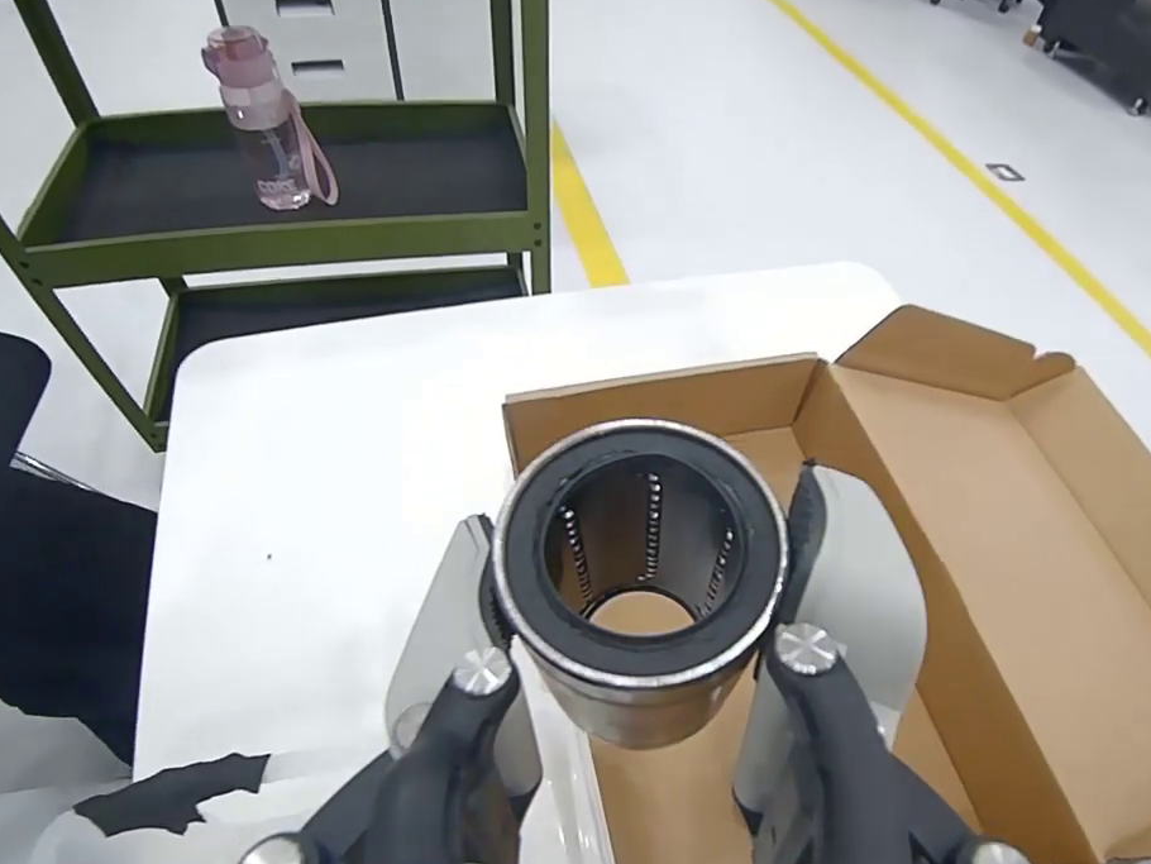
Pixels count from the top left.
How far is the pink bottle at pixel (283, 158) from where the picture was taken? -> roughly 80.2 cm
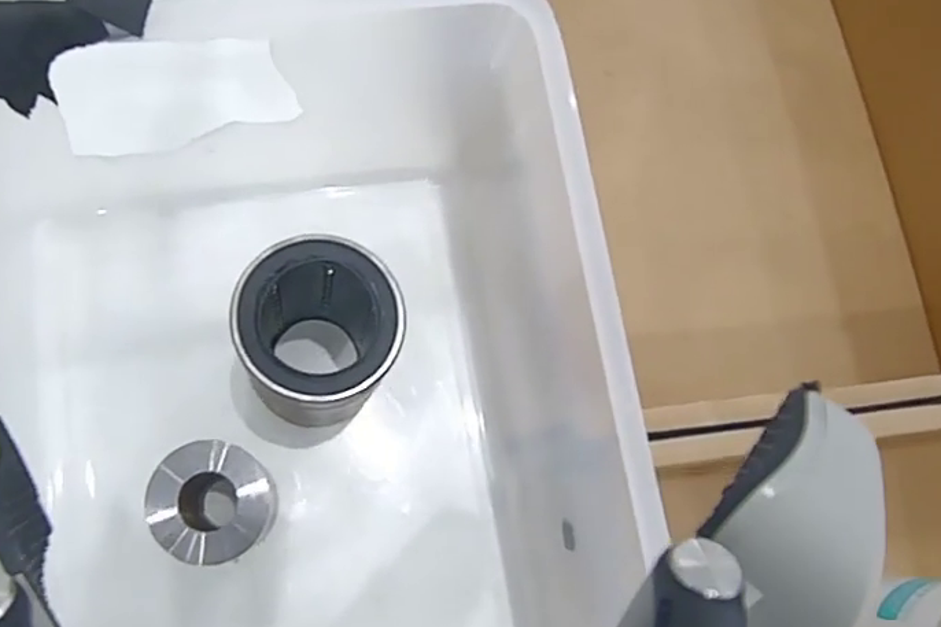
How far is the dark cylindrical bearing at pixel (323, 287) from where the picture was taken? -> roughly 21.9 cm
